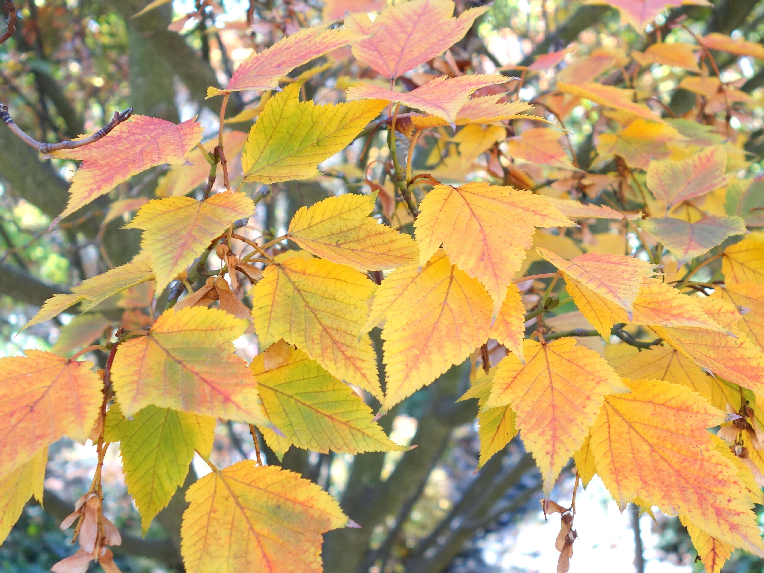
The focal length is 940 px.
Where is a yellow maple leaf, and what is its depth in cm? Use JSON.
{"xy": [259, 552], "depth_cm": 34.4}
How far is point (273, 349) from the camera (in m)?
0.367
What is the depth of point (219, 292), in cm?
36.3
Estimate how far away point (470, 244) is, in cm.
34.6
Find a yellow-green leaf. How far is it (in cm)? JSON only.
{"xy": [315, 405], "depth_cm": 36.4}
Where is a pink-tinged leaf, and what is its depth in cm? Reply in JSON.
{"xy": [433, 93], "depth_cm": 36.1}
